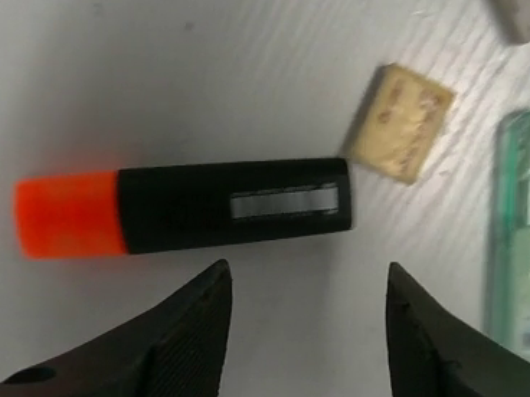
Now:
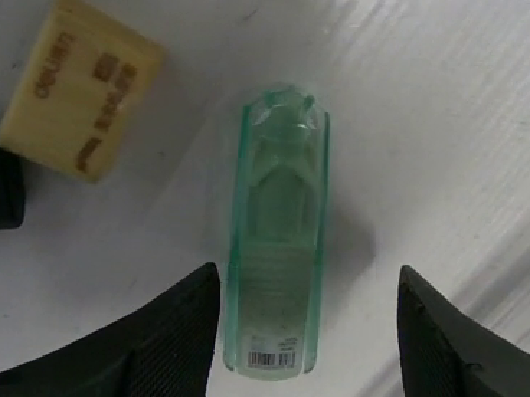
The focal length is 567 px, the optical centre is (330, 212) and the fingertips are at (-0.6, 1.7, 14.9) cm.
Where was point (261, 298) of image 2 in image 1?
[529, 280]
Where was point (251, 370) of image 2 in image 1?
[525, 351]
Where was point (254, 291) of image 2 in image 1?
[523, 274]
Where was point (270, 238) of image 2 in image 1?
out of view
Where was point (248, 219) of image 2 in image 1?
[516, 210]
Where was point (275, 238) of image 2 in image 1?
out of view
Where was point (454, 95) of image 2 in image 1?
out of view
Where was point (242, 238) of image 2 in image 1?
[511, 226]
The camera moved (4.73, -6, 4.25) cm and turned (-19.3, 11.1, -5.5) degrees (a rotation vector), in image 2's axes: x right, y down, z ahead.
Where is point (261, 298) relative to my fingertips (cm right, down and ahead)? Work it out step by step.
Same point in image 1: (529, 280)
Lens distortion: small
With the camera's turn undone = (529, 280) rotated by (19.3, -11.1, 5.5) degrees = (415, 101)
Parallax in y = 101 - 298 = -197 px
Pixels from centre = 101 - 212 = -111 px
Depth = (focal length × move down - pixels from centre × move ahead) / parallax = (567 × (-6) - (-111) × 4.25) / (-197) = (-3402 - (-471.75)) / (-197) = -2930.25 / (-197) = 14.9 cm
Right of the camera = (x - centre x) × depth / focal length = (261 - 330) × 14.9 / 567 = -1.8 cm
Down from the camera = (y - centre y) × depth / focal length = (298 - 212) × 14.9 / 567 = 2.3 cm
Offset = (right, down, depth) - fingertips = (-1.8, 2.3, 14.9) - (-0.6, 1.7, 14.9) = (-1.2, 0.6, 0.0) cm
If I closed now, would that point be between the fingertips? yes
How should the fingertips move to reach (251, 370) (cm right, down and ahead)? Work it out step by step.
Same point in image 1: (525, 351)
Lens distortion: small
With the camera's turn undone = (525, 351) rotated by (19.3, -11.1, 5.5) degrees = (400, 167)
Parallax in y = 167 - 370 = -203 px
Pixels from centre = 167 - 212 = -45 px
Depth = (focal length × move down - pixels from centre × move ahead) / parallax = (567 × (-6) - (-45) × 4.25) / (-203) = (-3402 - (-191.25)) / (-203) = -3210.75 / (-203) = 15.8 cm
Right of the camera = (x - centre x) × depth / focal length = (251 - 330) × 15.8 / 567 = -2.2 cm
Down from the camera = (y - centre y) × depth / focal length = (370 - 212) × 15.8 / 567 = 4.4 cm
Offset = (right, down, depth) - fingertips = (-2.2, 4.4, 15.8) - (-0.6, 1.7, 14.9) = (-1.6, 2.7, 0.9) cm
If I closed now, would that point be between the fingertips? no
